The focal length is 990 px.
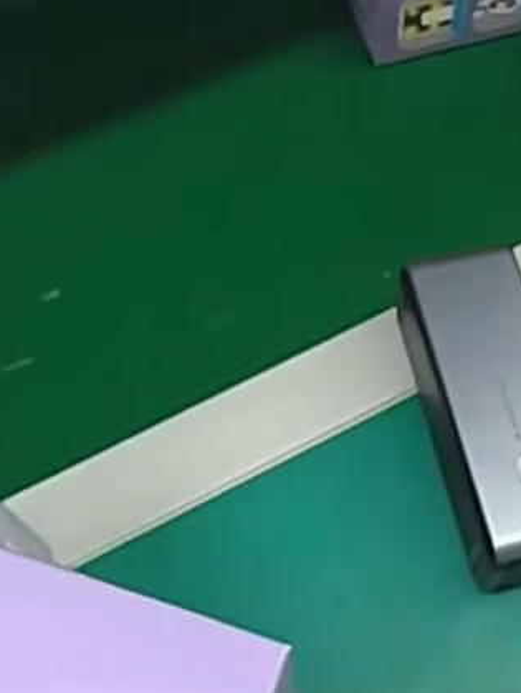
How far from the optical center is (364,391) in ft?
1.489

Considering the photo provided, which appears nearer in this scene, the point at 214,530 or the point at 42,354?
the point at 214,530

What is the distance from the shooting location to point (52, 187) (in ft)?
1.643

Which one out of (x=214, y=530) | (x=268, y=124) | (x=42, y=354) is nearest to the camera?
(x=214, y=530)

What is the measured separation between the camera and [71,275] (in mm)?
497

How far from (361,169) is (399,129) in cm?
3.3

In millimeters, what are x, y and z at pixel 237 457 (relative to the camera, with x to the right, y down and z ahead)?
(-10, 47, 446)

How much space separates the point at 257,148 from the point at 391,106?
0.084m

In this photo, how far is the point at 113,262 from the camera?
0.507m

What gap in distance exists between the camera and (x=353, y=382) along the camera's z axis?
0.456m

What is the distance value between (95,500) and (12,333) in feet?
0.335

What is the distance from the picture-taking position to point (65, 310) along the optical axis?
0.495m

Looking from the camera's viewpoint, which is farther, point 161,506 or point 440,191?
point 440,191

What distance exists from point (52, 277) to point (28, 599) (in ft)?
0.917

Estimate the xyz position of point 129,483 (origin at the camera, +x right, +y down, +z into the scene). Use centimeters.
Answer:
(-5.6, 5.8, 43.8)

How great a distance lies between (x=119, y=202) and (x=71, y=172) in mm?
29

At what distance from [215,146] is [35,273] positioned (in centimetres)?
12.1

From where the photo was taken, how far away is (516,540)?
0.371 metres

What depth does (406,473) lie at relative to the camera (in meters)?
0.439

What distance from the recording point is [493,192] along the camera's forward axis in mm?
541

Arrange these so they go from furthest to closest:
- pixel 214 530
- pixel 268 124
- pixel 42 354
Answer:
1. pixel 268 124
2. pixel 42 354
3. pixel 214 530

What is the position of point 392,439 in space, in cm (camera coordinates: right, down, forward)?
(5.8, 4.0, 44.5)
